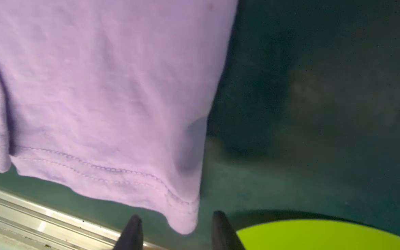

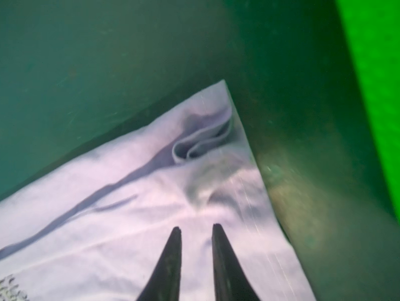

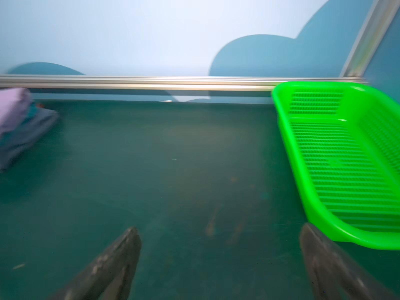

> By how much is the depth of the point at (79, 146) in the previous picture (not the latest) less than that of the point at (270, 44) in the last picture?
29.2 cm
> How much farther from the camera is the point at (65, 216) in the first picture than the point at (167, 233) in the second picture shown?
2.9 cm
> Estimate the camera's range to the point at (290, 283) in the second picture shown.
13.5 cm
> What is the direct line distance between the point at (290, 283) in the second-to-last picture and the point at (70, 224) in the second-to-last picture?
19.3 cm
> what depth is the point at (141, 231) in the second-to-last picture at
14.2 cm
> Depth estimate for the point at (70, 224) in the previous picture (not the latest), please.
15.7 cm
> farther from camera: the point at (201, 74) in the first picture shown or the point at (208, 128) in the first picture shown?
the point at (208, 128) in the first picture shown
